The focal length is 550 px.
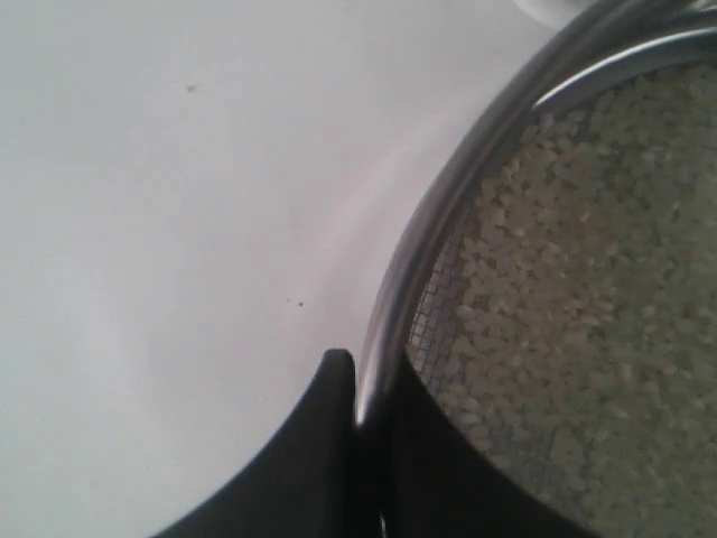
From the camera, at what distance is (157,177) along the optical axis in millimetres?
144

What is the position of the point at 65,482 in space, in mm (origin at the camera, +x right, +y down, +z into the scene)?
(-76, 63, 146)

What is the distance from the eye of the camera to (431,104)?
0.141 meters

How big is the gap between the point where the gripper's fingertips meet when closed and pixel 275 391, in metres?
0.033

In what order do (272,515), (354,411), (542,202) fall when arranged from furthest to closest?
1. (542,202)
2. (354,411)
3. (272,515)

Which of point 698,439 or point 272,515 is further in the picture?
point 698,439

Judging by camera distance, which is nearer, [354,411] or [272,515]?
[272,515]

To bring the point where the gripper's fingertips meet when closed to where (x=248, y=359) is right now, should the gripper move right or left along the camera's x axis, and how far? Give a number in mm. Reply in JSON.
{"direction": "left", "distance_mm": 30}

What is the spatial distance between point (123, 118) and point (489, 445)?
0.123 meters

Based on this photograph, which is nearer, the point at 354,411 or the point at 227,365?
the point at 354,411

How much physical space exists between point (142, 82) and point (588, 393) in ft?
0.449

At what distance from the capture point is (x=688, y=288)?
0.138 m

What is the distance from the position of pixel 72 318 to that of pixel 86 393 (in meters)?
0.020

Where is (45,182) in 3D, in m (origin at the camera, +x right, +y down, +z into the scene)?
(-0.081, -0.016, 0.145)

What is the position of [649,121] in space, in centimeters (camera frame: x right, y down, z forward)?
(7.2, -3.0, 13.7)

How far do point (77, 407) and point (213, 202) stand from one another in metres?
0.065

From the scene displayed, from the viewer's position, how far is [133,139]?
14.4 centimetres

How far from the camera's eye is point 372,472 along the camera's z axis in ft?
0.294

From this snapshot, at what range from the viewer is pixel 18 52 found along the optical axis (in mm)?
143

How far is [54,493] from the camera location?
146 mm

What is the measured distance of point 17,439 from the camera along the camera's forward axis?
0.477 feet

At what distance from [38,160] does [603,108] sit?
14.3cm

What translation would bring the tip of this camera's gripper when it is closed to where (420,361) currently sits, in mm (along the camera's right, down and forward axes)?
(14, -4, 11)

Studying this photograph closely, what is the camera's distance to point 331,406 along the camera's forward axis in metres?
0.091

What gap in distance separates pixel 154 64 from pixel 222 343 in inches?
2.93

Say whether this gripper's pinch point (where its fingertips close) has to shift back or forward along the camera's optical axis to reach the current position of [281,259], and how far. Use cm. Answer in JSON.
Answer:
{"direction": "forward", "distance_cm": 2.2}

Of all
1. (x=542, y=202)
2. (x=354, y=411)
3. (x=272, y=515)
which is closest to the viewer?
(x=272, y=515)
